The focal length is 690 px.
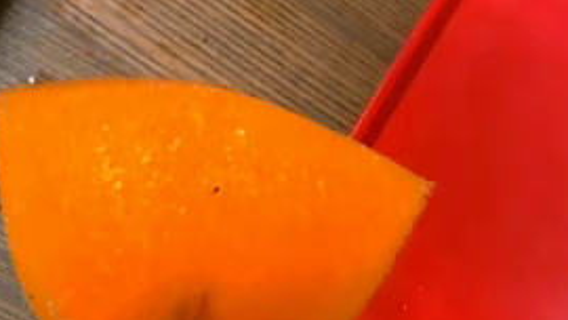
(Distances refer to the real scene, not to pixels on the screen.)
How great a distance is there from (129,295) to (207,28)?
0.16 metres

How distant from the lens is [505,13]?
10.21 inches

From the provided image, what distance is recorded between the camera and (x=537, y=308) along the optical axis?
0.860 ft

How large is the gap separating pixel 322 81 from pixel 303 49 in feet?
0.04

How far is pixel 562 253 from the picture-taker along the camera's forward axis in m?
0.27

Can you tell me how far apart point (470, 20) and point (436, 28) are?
0.064 ft

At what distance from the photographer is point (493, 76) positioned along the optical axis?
25.8 centimetres

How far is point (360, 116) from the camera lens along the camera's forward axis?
23.1 cm

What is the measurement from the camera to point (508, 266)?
25.9cm

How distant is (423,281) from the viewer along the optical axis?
249 millimetres

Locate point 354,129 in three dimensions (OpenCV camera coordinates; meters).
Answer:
(0.021, -0.010, 0.230)

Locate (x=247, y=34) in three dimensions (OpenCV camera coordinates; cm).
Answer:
(-1.3, -4.2, 23.4)

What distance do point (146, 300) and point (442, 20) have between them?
186 mm

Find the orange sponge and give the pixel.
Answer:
(192,232)

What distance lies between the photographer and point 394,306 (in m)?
0.25
